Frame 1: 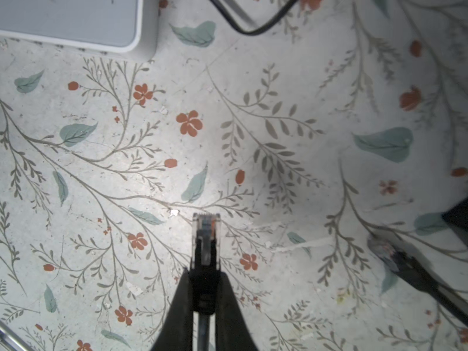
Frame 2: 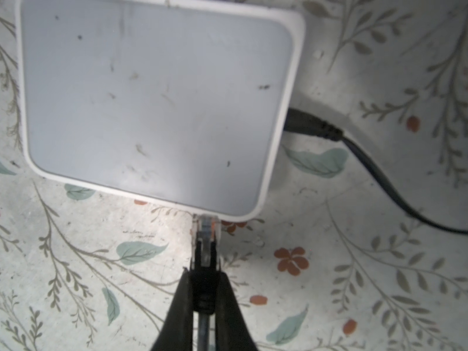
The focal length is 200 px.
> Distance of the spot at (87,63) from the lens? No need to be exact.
About 67 millimeters from the camera.
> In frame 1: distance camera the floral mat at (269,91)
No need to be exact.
124 millimeters, roughly.
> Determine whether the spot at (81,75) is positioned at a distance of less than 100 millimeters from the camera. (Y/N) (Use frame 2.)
Y
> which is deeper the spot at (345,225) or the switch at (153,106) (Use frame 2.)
The spot at (345,225) is more distant.
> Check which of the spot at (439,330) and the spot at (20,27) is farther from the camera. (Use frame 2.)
The spot at (439,330), it's more distant.
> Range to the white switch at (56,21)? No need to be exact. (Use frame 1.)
Somewhere near 93 millimeters.
